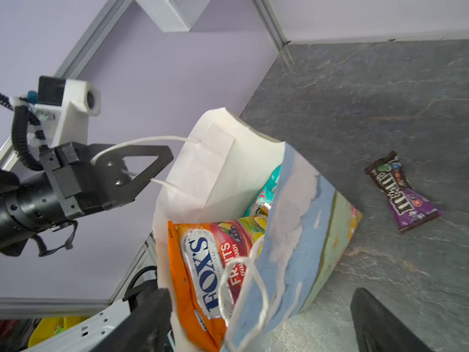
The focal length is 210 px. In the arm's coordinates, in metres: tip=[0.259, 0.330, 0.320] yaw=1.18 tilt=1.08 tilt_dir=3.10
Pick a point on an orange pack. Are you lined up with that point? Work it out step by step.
Orange pack: pixel (204, 246)
Going straight down, the gripper lands at: (368, 309)
Error right in the picture ≈ -0.123 m
Error up in the picture ≈ 0.055 m
Picture right, in the arm's axes = (cos(yaw), sin(yaw)) = (cos(1.18), sin(1.18)) = (0.381, 0.925)
Picture up, in the arm's axes = (-sin(yaw), cos(yaw)) = (-0.925, 0.381)
Move = error right · picture right + error up · picture up = -0.123 · (0.381, 0.925) + 0.055 · (-0.925, 0.381) = (-0.098, -0.093) m
Target = tip + move = (0.259, 0.330) + (-0.098, -0.093) = (0.161, 0.237) m
Distance to move = √((-0.098)² + (-0.093)²) = 0.135 m
Lined up (within 0.02 m)? 0.135 ≥ 0.02, so no
